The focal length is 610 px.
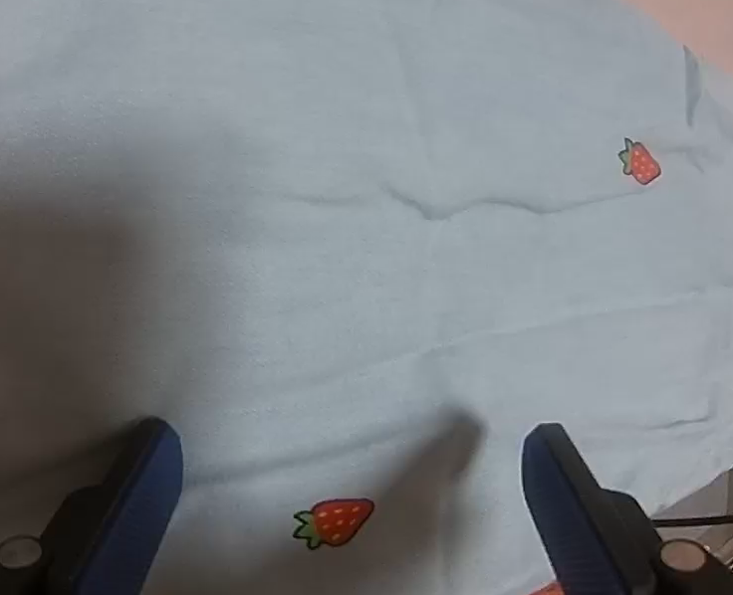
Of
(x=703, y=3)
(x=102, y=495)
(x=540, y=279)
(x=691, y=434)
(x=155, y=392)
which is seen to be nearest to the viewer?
(x=102, y=495)

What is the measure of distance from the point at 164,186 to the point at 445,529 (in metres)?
0.098

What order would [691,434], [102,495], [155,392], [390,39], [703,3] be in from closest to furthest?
[102,495]
[155,392]
[390,39]
[691,434]
[703,3]

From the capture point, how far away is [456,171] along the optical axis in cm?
14.1

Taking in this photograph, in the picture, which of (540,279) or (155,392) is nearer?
(155,392)

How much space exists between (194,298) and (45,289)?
0.090 ft

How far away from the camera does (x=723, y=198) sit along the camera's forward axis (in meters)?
0.214

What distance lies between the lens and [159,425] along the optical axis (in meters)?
0.101

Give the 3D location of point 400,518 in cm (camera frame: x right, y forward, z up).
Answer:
(0.8, 13.0, -4.9)

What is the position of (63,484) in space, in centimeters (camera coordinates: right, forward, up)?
(-5.3, 9.5, -3.3)

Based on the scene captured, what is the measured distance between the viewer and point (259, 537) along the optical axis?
11.4 cm

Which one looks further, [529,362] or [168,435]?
[529,362]

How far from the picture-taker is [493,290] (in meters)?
0.147

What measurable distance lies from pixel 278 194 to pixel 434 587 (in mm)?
97

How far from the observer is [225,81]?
111 mm

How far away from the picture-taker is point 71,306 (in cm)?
9.6

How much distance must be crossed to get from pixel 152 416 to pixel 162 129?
2.04 inches

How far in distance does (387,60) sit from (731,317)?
16.9 centimetres

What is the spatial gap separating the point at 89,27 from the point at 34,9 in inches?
0.45

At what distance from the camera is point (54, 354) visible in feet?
0.309

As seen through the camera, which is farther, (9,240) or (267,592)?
(267,592)

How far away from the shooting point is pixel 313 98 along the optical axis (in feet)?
0.396

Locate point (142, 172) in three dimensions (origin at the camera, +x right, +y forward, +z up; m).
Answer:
(-0.039, 0.101, 0.022)
